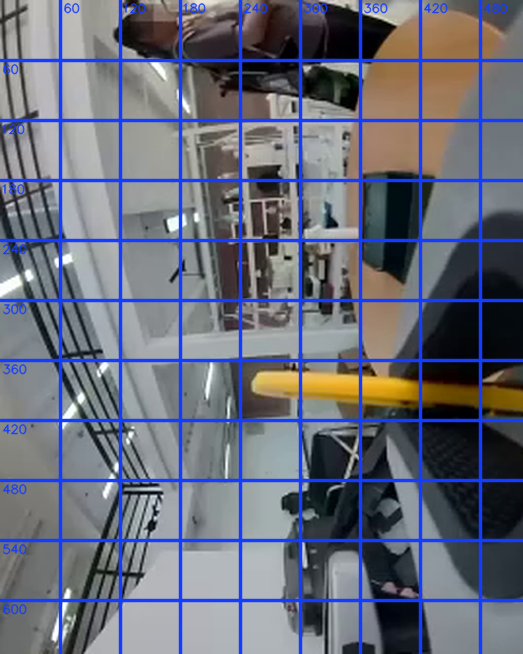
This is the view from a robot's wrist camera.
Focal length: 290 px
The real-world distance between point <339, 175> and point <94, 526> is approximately 6.68 m.
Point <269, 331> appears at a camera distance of 3.12 m.
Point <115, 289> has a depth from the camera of 2.71 m.
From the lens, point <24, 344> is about 4.74 m away.
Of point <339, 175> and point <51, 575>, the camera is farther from point <51, 575>.
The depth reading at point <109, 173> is 2.44 m.
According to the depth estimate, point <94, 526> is 4.27 m from the camera.
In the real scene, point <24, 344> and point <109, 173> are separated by 4.28 m, point to point.
